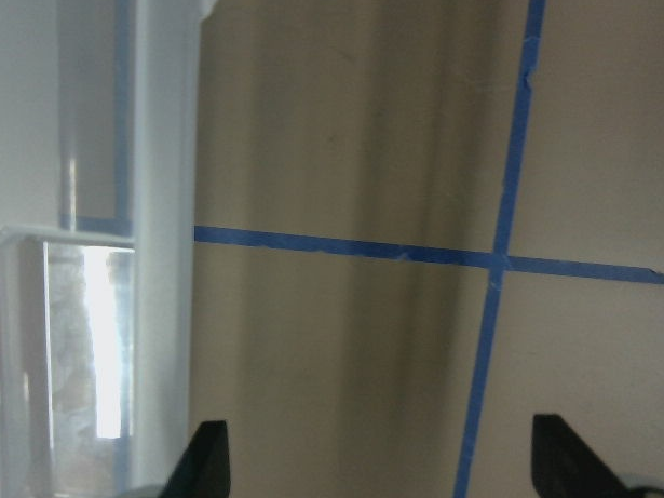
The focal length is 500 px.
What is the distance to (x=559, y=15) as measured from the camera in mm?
292

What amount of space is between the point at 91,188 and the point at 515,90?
264 millimetres

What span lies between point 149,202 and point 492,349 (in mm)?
241

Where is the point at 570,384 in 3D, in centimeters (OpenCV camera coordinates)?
(16.3, 9.2, 34.1)

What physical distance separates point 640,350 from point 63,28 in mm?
415

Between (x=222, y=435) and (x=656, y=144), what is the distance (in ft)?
1.02

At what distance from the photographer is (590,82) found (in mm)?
300

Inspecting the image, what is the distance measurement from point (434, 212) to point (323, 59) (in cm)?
11.4

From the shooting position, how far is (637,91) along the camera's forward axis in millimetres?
302

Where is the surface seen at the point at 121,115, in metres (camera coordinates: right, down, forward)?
(-0.125, -0.079, 0.299)

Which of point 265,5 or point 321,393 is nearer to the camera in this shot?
point 265,5

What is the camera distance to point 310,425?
1.128ft

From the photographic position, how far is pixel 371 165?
309 millimetres

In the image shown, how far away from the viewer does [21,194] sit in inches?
12.07

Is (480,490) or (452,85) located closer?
(452,85)

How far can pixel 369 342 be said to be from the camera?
1.090 feet

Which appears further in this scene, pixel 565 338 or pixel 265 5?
pixel 565 338

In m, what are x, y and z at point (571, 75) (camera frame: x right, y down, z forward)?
(0.144, -0.105, 0.299)

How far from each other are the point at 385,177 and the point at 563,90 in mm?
119

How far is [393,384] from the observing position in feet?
1.11

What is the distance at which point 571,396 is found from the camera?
34.3 cm
